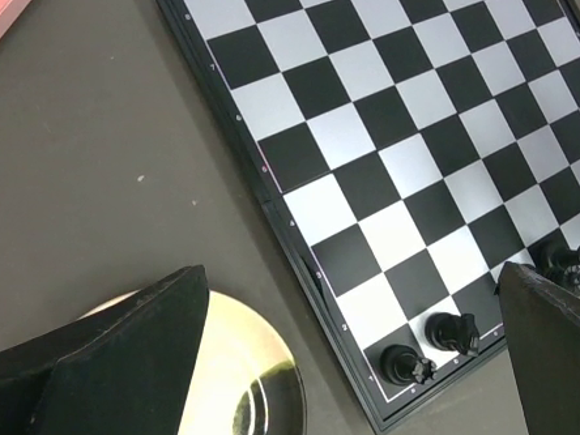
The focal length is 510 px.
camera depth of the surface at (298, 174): 32.0 cm
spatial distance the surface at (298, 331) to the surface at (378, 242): 7.5 cm
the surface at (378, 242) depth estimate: 32.4 cm
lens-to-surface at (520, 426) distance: 34.6 cm
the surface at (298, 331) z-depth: 32.4 cm
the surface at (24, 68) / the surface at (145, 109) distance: 7.0 cm
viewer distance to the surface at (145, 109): 32.7 cm
